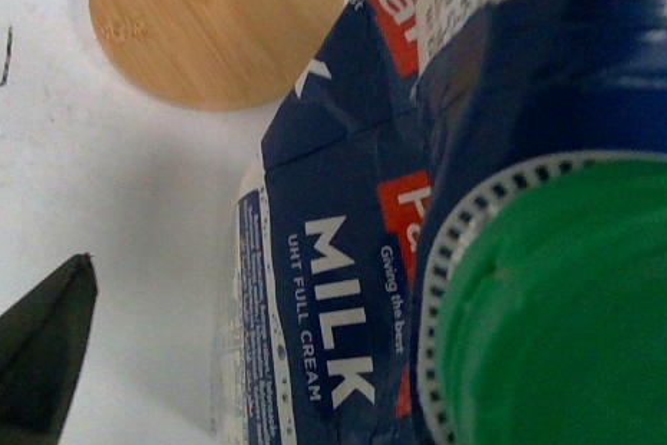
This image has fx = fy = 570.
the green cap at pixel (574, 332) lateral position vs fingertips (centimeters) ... 1.3 right
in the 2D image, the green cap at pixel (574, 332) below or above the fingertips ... below
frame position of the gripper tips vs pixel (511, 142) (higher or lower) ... lower
